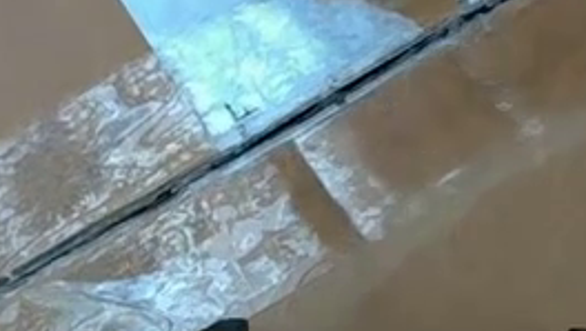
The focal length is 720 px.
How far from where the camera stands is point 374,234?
0.446 ft

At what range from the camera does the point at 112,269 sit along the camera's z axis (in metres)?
0.140

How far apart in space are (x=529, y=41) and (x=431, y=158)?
0.111 feet

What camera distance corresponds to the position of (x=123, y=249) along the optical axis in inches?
5.56

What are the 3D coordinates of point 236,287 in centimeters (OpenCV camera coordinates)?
(-1.0, 2.3, 13.5)

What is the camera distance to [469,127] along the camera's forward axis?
14.3 centimetres

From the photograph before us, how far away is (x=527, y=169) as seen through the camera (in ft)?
0.452

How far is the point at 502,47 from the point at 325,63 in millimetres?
37

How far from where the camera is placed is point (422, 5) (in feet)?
0.508

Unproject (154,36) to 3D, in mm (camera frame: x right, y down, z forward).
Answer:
(-29, -27, 159)

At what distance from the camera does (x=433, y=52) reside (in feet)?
0.494

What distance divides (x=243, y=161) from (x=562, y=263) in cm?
6.5

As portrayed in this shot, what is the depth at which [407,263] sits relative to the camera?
132mm

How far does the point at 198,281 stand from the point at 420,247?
4.3 cm

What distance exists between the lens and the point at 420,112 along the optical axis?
5.73 inches

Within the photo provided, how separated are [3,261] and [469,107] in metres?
0.097

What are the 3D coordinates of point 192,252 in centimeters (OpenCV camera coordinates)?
(-1.9, 1.7, 13.9)
